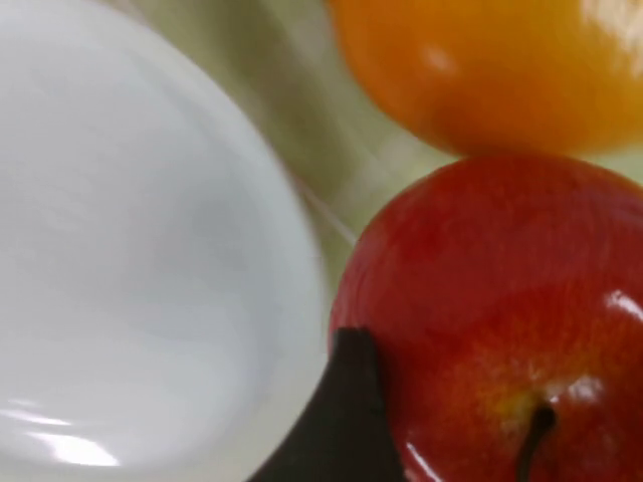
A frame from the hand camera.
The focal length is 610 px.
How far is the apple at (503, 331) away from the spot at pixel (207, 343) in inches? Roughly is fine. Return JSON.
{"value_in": 5}
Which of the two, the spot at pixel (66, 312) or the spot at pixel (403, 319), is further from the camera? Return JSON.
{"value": "spot at pixel (66, 312)"}
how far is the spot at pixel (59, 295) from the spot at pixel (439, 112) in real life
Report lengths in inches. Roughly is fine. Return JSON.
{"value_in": 5}
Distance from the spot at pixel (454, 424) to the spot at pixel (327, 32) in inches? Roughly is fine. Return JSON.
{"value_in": 5}
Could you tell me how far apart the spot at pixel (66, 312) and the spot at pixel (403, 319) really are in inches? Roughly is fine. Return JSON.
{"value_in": 6}
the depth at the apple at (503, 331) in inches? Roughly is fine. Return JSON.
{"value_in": 4}
